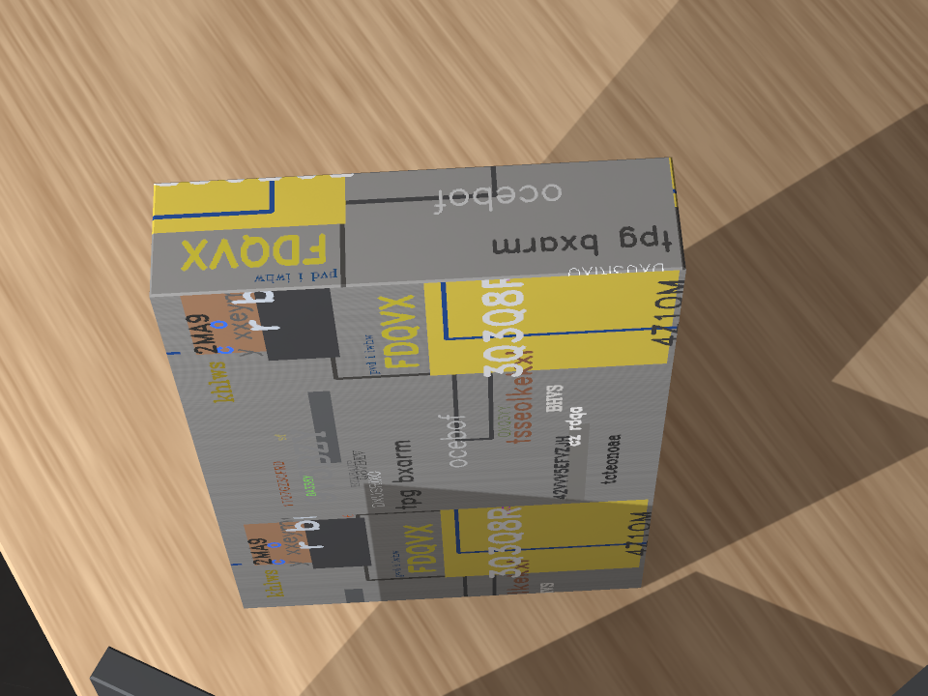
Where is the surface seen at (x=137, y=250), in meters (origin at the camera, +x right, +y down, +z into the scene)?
(-0.179, -0.053, 1.075)

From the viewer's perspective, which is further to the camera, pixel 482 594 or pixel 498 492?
pixel 482 594

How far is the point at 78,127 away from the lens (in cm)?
111.9

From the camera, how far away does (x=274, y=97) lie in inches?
44.36

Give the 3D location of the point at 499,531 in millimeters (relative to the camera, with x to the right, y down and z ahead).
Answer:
(16, 85, 902)

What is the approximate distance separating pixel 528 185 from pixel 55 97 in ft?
1.58

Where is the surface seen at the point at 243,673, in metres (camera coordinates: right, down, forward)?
(-0.107, 0.158, 0.949)

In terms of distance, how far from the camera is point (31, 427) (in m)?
1.02

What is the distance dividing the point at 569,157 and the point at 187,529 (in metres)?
0.30

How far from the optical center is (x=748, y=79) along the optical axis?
1126 millimetres

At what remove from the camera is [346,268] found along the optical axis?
2.356 ft

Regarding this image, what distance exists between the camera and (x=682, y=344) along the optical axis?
3.404 ft

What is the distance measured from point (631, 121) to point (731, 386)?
0.587 feet

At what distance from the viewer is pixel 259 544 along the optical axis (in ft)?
2.96

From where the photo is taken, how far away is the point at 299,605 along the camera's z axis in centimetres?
96.6

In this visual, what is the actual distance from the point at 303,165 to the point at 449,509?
0.967ft

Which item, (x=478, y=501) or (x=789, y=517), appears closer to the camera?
(x=478, y=501)

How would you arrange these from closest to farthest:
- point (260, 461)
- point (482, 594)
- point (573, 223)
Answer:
1. point (573, 223)
2. point (260, 461)
3. point (482, 594)

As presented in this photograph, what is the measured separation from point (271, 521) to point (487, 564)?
0.373ft

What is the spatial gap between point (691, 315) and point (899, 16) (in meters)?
0.24

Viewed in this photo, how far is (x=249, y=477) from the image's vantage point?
2.765 ft

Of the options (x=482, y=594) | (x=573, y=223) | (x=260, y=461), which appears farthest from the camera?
(x=482, y=594)
